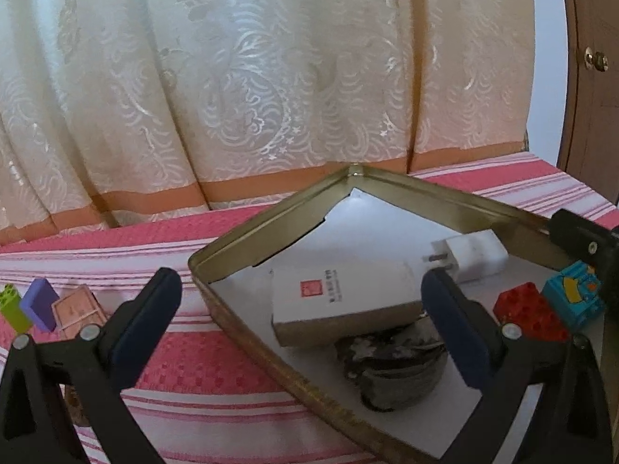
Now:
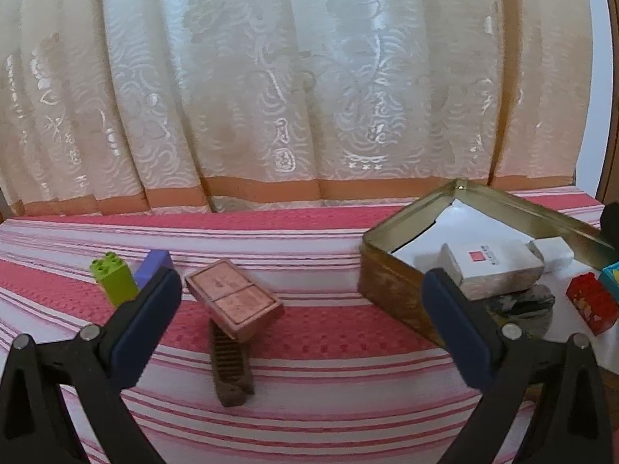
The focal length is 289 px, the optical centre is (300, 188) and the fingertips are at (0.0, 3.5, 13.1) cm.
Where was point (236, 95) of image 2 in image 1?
[100, 110]
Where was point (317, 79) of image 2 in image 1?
[178, 76]
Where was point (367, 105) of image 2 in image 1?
[229, 96]
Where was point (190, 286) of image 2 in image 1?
[55, 314]
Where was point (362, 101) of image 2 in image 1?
[223, 91]
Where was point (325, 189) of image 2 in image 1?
[208, 193]
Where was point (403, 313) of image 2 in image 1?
[241, 347]
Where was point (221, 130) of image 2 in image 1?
[99, 146]
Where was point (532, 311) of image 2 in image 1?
[396, 368]
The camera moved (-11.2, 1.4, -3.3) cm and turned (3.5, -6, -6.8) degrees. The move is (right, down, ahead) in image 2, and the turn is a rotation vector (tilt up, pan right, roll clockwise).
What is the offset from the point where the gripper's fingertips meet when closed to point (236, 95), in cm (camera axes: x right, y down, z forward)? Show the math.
Match in image 1: (100, 110)
Lens distortion: too large to triangulate
Estimated depth ≈ 32.5 cm
Right of the camera ≈ -7.7 cm
Down from the camera ≈ -11.1 cm
Offset = (right, down, depth) - fingertips = (-7.7, -11.1, 32.5) - (0.0, 3.5, 13.1) = (-7.7, -14.6, 19.4) cm
Would the fingertips close on that exact spot? no
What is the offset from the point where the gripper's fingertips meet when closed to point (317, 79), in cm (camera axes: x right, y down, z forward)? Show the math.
Match in image 1: (178, 76)
Lens distortion: too large to triangulate
Estimated depth ≈ 33.2 cm
Right of the camera ≈ 2.1 cm
Down from the camera ≈ -13.2 cm
Offset = (right, down, depth) - fingertips = (2.1, -13.2, 33.2) - (0.0, 3.5, 13.1) = (2.1, -16.7, 20.1) cm
Would the fingertips close on that exact spot? no
